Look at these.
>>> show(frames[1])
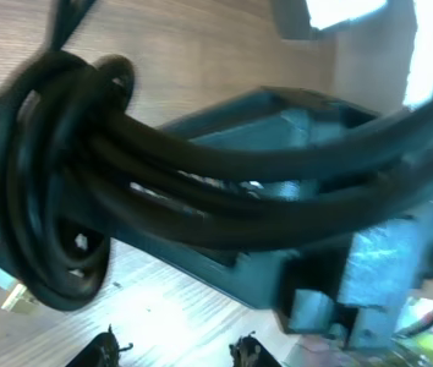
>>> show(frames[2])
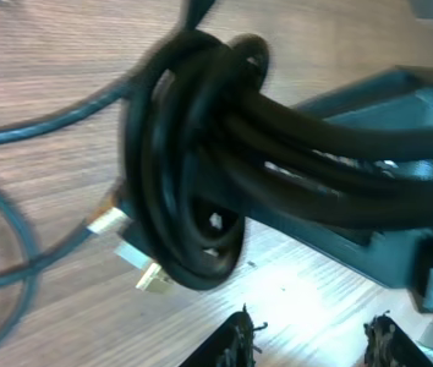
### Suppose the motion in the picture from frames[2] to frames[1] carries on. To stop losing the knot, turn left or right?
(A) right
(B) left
B

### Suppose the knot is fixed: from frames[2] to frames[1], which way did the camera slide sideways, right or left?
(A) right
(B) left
A

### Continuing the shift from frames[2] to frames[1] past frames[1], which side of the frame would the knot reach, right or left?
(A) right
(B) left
B

